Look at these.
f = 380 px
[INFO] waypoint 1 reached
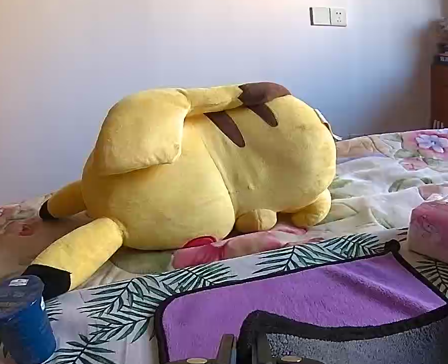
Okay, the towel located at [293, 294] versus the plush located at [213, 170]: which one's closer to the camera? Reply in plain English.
The towel is the nearer one.
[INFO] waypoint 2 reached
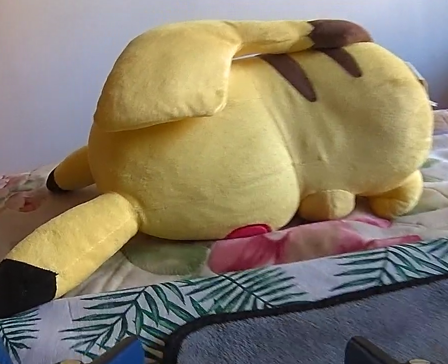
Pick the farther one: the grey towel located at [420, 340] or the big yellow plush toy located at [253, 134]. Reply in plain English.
The big yellow plush toy, I'd say.
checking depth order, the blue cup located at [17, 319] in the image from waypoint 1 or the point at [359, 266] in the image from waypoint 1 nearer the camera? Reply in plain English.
the blue cup located at [17, 319] in the image from waypoint 1
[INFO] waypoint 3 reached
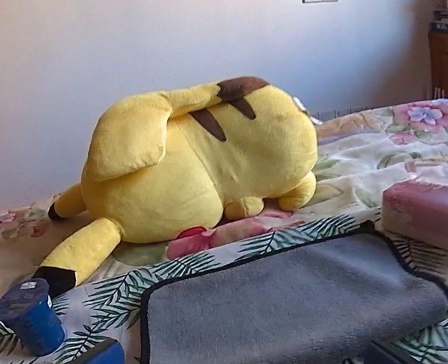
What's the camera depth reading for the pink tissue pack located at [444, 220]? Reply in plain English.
Its depth is about 387 mm.
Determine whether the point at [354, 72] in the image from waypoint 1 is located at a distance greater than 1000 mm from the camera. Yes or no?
yes
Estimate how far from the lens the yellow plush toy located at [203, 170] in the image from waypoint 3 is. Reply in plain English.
Somewhere near 568 mm.
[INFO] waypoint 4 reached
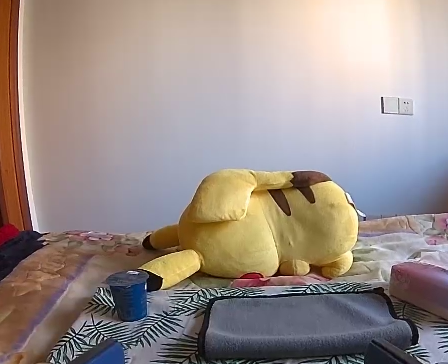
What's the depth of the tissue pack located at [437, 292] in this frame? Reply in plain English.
504 mm.
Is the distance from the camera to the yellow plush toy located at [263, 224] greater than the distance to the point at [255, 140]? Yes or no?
no
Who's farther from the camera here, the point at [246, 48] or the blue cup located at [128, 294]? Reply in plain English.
The point at [246, 48] sits farther back.
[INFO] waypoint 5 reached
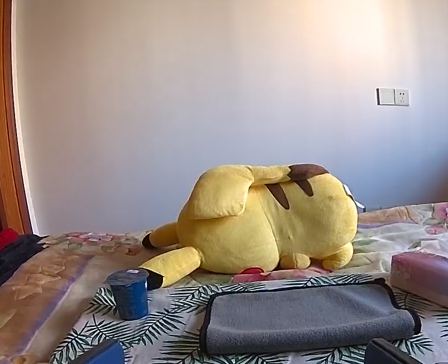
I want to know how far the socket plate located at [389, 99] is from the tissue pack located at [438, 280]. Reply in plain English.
Roughly 1426 mm in a straight line.
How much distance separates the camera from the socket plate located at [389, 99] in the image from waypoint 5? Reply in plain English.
1716 mm, roughly.
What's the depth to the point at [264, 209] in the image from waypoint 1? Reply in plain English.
It's 551 mm away.
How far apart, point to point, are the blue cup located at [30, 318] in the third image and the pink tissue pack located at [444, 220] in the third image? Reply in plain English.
I get 477 mm.
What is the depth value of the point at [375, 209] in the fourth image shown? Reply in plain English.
Estimated at 1793 mm.
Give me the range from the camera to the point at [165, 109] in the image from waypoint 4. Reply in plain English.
Around 1795 mm.
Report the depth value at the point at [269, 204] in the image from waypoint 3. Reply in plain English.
Roughly 632 mm.
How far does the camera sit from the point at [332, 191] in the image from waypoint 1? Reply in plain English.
I'd estimate 670 mm.
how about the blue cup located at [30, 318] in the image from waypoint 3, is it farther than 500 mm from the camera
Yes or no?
no
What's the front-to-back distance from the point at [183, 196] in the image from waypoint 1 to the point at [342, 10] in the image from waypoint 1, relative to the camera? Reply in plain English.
Just about 1019 mm.
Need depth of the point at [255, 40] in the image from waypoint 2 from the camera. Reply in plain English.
366 mm, roughly.
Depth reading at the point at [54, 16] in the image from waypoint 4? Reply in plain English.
1748 mm.
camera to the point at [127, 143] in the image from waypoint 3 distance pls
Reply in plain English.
The point at [127, 143] in the image from waypoint 3 sits about 512 mm away.
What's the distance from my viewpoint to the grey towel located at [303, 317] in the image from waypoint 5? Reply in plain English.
The camera is 500 mm from the grey towel located at [303, 317] in the image from waypoint 5.
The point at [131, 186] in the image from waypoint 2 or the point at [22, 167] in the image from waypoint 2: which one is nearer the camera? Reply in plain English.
Closer: the point at [131, 186] in the image from waypoint 2
